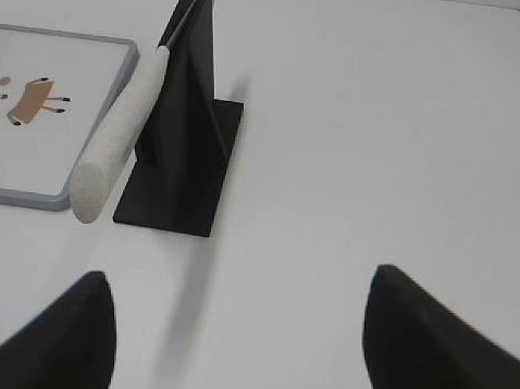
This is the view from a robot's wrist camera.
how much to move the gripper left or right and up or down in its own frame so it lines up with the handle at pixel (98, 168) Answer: 0.069 meters left; 0.021 meters down.
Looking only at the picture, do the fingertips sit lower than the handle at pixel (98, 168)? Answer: Yes.
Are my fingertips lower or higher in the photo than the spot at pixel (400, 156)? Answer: Lower.
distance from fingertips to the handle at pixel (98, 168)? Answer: 0.164 meters.
